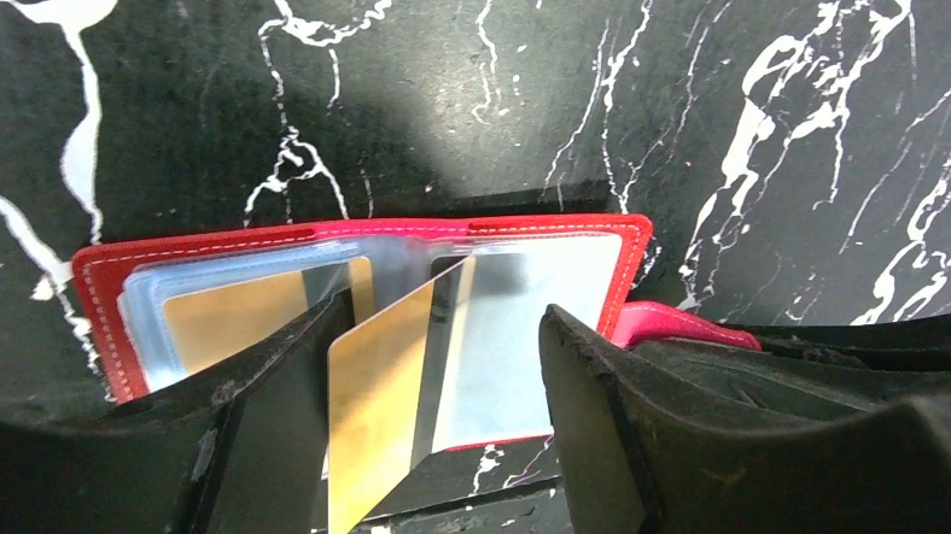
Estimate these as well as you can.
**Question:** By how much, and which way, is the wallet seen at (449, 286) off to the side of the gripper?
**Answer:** 0.4 centimeters to the right.

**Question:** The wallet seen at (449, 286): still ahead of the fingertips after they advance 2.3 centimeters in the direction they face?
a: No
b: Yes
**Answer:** a: No

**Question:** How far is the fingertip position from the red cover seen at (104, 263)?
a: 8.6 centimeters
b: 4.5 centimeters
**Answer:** a: 8.6 centimeters

